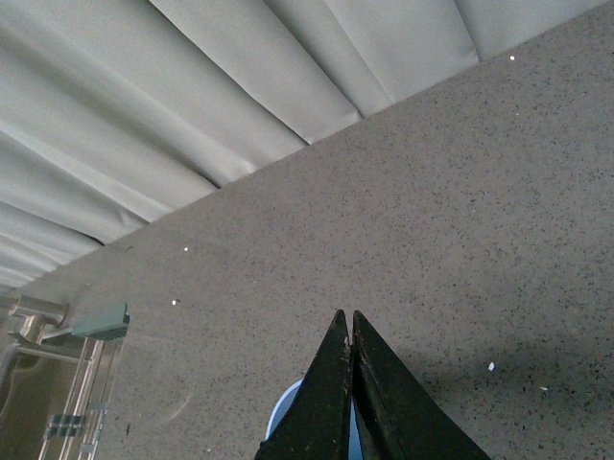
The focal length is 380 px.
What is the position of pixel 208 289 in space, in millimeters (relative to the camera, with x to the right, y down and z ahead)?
(-135, 76, 522)

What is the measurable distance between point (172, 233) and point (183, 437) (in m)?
0.33

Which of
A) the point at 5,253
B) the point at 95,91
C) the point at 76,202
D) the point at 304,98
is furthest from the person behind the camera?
the point at 5,253

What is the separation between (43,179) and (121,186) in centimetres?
13.5

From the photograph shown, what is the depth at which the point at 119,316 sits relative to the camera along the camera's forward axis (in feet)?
2.14

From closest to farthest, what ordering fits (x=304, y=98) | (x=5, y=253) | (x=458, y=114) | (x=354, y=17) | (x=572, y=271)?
(x=572, y=271) → (x=354, y=17) → (x=458, y=114) → (x=304, y=98) → (x=5, y=253)

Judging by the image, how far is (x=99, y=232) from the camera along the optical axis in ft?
2.51

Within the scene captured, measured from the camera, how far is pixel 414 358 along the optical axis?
0.31m

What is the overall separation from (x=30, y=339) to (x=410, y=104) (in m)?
0.83

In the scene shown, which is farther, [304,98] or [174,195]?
[174,195]

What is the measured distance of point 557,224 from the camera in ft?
0.93

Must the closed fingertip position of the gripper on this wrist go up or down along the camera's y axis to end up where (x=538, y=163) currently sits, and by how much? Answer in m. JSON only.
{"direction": "up", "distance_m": 0.081}

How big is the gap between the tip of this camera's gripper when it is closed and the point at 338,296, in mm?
287

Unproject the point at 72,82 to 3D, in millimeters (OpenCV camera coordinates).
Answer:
(-294, -190, 473)

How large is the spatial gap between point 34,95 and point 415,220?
0.47 meters

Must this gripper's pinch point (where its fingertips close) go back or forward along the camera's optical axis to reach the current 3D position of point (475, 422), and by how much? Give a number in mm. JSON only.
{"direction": "forward", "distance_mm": 165}

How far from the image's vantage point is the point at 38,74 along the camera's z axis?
451 mm

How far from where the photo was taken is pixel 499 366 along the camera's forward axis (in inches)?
10.65

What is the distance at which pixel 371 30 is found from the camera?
35.8 cm

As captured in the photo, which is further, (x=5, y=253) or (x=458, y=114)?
(x=5, y=253)

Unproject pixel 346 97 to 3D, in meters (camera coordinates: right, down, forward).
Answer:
(0.048, -0.167, 0.462)

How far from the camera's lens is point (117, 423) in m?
0.53

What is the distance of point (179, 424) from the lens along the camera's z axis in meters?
0.45

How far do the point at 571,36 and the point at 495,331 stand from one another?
0.28m

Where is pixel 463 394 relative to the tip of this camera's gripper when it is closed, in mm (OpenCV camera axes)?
(107, 95, 177)

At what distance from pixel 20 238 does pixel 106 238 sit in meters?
0.20

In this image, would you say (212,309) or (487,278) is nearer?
(487,278)
